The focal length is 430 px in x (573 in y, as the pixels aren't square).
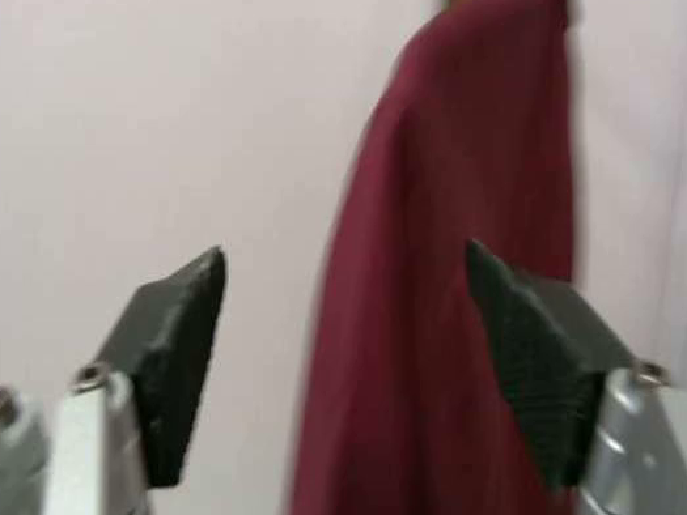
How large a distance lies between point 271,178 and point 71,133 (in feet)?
0.668

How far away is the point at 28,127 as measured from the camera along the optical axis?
399 mm

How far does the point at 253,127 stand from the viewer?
1.474ft

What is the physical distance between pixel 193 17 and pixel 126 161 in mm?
129

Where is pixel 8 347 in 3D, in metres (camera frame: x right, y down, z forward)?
(-0.351, 0.070, 0.413)

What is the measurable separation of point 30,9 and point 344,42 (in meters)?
0.311

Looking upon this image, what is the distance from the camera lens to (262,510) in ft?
1.622

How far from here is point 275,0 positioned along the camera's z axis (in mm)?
445

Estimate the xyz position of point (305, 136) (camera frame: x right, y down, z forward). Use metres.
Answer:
(-0.042, -0.098, 0.463)

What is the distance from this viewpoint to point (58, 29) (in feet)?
1.305

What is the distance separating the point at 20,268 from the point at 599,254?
0.679 meters

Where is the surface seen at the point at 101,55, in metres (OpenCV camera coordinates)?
(-0.241, -0.151, 0.409)

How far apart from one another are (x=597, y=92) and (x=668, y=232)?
0.177 metres

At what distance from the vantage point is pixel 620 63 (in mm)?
545

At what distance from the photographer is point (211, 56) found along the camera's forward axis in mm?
434

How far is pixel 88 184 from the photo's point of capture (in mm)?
416

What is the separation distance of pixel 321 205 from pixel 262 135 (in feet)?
0.280

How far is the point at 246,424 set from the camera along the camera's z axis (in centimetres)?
47.9
